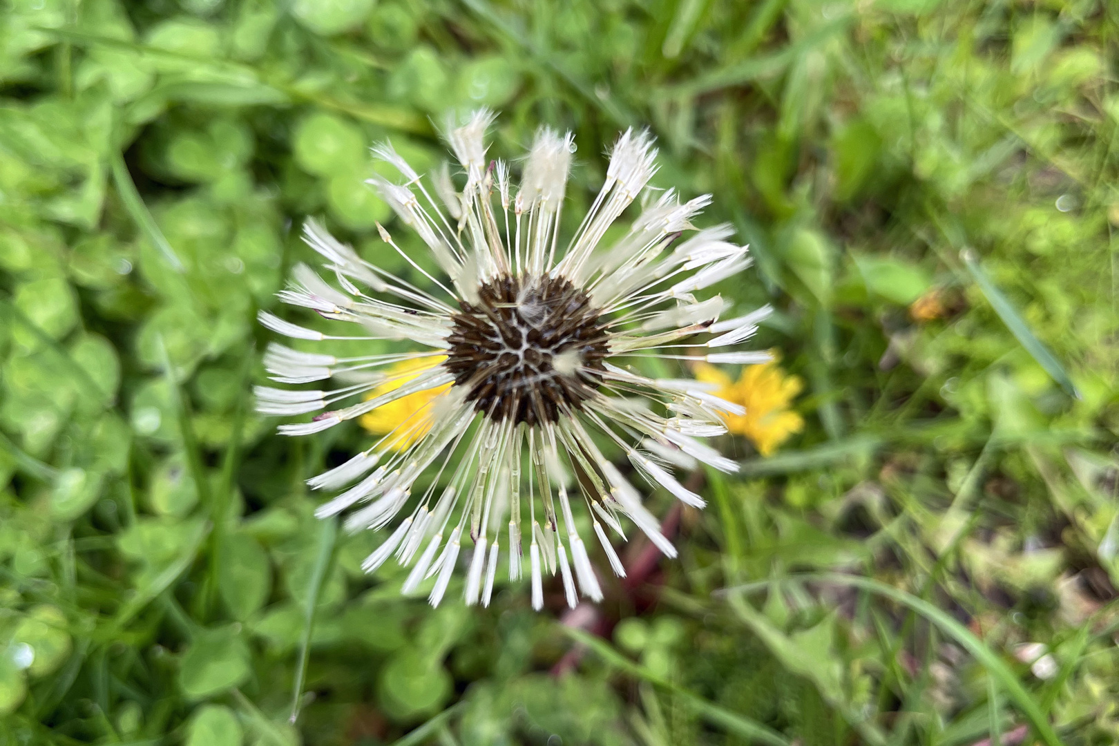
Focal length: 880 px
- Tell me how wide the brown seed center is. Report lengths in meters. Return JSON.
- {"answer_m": 0.014}
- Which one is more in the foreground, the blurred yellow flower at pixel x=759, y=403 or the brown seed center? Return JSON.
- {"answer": "brown seed center"}
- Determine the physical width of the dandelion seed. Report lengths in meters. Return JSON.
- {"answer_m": 0.046}
